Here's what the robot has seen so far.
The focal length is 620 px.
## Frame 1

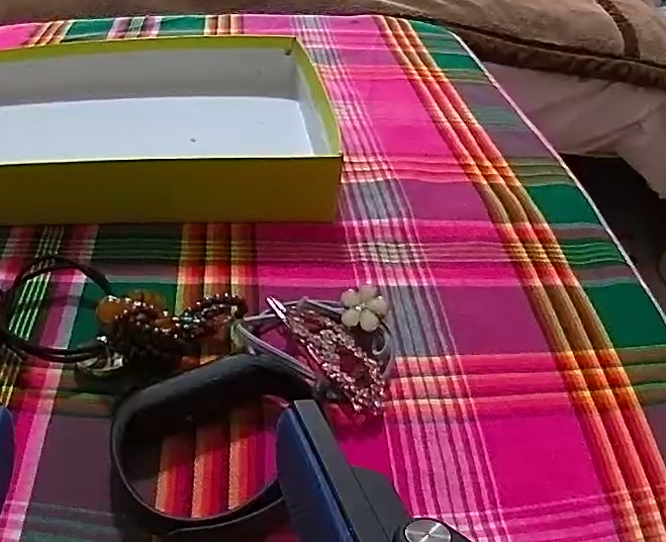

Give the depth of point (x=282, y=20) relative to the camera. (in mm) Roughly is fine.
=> About 484mm.
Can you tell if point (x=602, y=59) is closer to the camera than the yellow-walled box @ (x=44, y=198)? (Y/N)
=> N.
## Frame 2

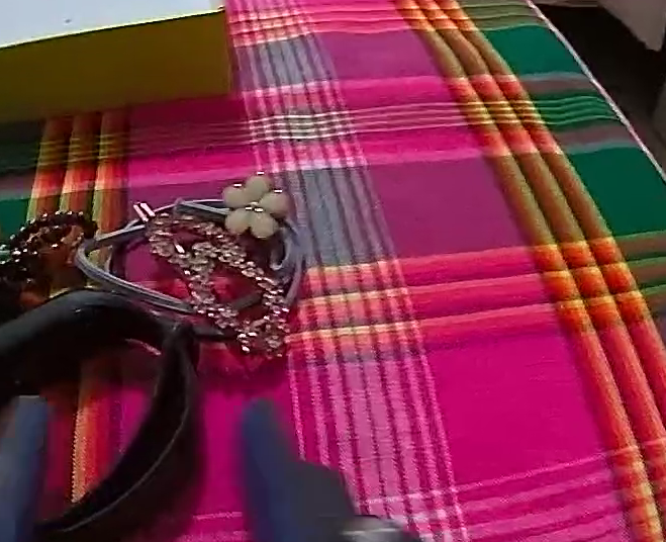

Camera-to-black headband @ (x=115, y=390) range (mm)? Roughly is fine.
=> About 134mm.
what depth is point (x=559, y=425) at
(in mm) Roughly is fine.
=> About 138mm.
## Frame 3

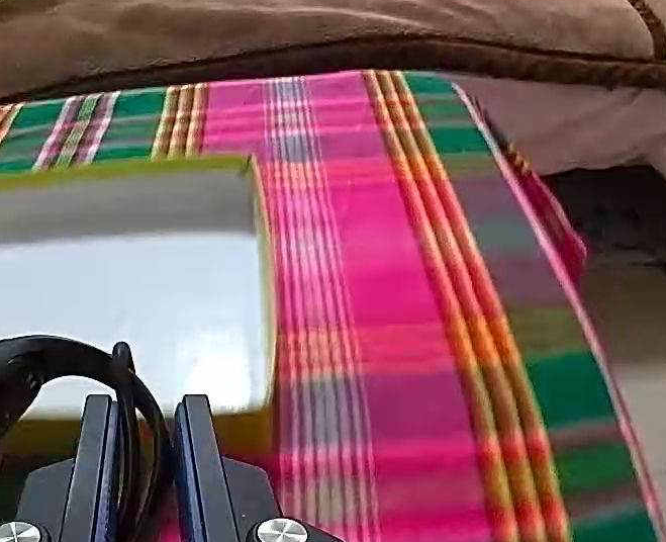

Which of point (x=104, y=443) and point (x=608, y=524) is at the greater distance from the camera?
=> Point (x=608, y=524).
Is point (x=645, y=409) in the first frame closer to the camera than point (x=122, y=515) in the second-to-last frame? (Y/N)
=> N.
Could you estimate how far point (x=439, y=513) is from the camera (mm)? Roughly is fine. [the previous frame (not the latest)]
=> About 124mm.
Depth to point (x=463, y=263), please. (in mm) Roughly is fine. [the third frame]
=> About 297mm.
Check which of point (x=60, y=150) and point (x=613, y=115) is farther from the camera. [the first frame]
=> Point (x=613, y=115).
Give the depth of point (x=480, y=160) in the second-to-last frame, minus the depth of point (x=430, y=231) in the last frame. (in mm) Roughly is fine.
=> -122mm.
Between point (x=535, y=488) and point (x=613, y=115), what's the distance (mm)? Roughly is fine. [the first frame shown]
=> About 834mm.
